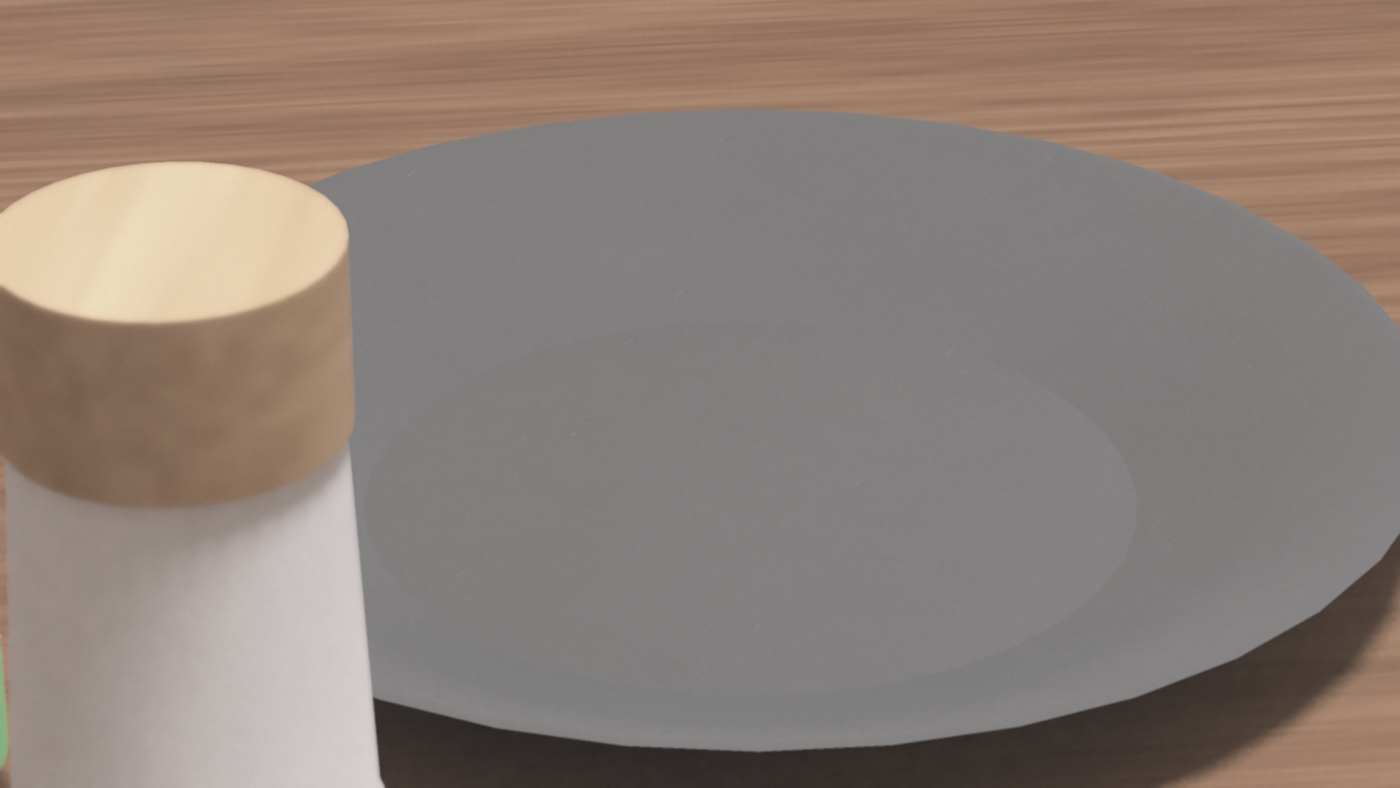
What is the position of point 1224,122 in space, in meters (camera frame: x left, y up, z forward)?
(-0.100, 0.052, 1.000)

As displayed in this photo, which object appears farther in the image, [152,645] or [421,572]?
[421,572]

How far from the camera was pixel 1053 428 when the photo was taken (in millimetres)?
882

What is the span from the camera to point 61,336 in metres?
0.42

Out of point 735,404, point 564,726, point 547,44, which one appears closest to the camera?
point 564,726

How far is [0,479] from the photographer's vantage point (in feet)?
2.87

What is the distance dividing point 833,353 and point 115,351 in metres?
0.49

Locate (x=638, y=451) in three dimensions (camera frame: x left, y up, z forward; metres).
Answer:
(0.010, -0.010, 0.875)

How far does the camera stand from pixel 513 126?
1.00 metres

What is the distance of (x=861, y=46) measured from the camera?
1.03 m

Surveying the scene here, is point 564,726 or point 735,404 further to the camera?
point 735,404

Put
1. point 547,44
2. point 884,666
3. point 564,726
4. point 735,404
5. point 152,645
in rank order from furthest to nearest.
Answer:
point 547,44, point 735,404, point 884,666, point 564,726, point 152,645

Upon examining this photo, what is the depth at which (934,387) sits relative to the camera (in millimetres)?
895

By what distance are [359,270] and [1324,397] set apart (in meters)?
0.17

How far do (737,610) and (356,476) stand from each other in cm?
7.6

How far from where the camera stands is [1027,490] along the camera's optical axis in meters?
0.86

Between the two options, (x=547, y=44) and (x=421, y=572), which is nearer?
(x=421, y=572)

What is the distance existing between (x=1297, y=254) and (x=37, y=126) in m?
0.25

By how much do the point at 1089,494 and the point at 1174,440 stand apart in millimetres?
20

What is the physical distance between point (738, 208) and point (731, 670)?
0.14 m

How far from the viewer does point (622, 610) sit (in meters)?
0.83

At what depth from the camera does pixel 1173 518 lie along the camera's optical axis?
85.0cm

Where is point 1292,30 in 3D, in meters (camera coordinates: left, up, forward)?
(-0.118, 0.072, 1.039)
